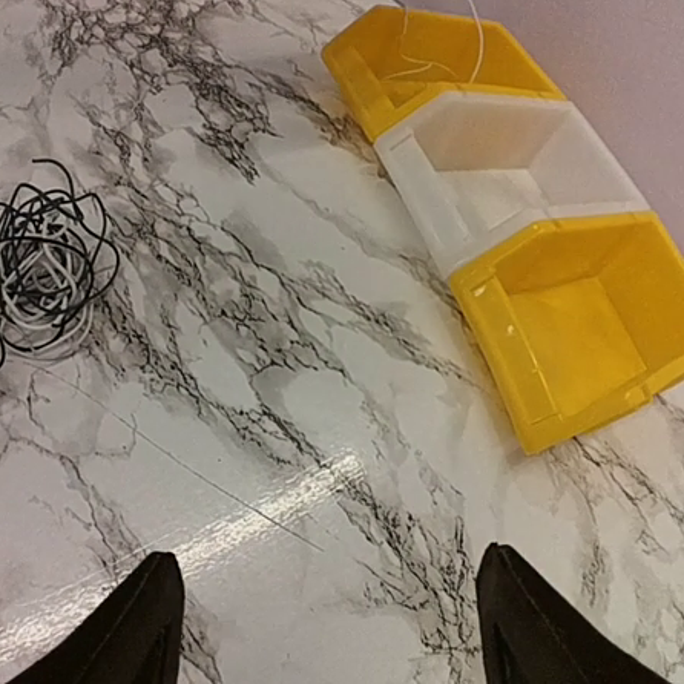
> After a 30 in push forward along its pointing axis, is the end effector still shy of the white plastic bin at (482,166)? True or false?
false
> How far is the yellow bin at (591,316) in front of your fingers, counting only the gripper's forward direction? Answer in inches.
Around 11 in to go.
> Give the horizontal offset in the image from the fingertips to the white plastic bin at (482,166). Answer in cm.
Close to 13 cm right.
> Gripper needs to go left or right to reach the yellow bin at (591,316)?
That's right.
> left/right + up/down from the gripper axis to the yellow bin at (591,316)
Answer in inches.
Go 8 in right and 3 in down.
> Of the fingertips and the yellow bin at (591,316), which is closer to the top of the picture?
The yellow bin at (591,316) is closer to the top edge than the fingertips.
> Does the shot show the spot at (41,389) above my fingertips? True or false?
True.
